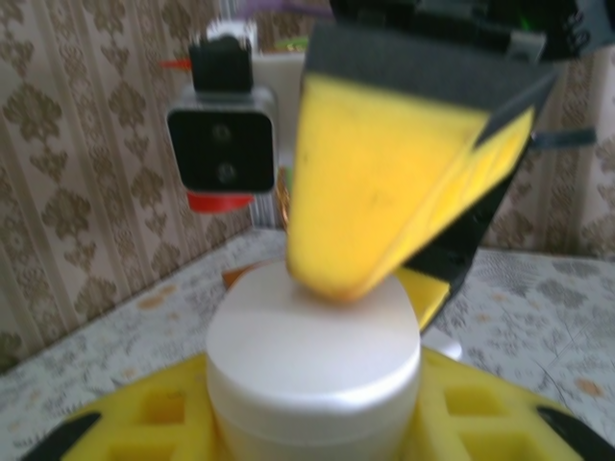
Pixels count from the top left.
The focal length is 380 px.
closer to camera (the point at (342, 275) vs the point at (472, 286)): The point at (342, 275)
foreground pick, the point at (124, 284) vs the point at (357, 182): The point at (357, 182)
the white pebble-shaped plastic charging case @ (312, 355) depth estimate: 0.06 m
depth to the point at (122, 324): 0.53 m
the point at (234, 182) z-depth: 0.16 m
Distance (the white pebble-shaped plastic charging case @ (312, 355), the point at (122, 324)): 0.56 m
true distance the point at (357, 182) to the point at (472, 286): 0.54 m
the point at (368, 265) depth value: 0.06 m
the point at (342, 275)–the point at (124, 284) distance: 0.63 m
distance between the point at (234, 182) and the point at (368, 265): 0.11 m
